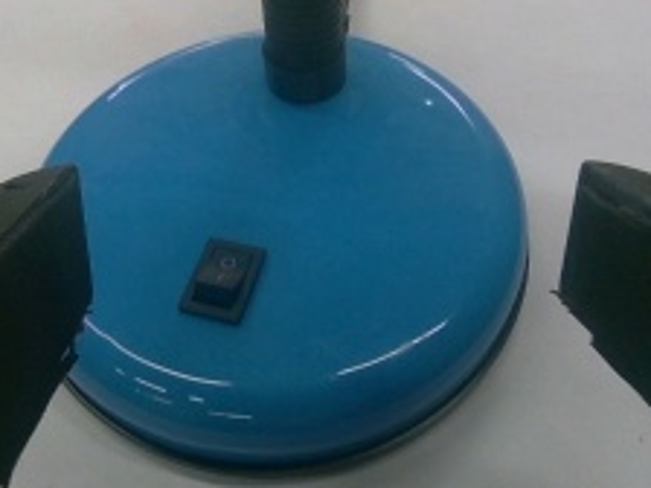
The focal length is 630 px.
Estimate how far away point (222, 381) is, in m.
0.14
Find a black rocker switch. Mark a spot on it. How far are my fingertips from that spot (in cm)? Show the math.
Where the fingertips would meet: pixel (330, 254), depth ≈ 11.2 cm
Black rocker switch: pixel (228, 265), depth ≈ 15.0 cm
Forward = object depth − fingertip depth = 15.0 − 11.2 = 3.8 cm
Right of the fingertips ≈ -2.1 cm
Down from the fingertips ≈ 0.6 cm
Total distance = √(forward² + right² + down²) = √(3.8² + (-2.1)² + 0.6²) = 4.4 cm
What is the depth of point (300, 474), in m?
0.14
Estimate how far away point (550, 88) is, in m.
0.22
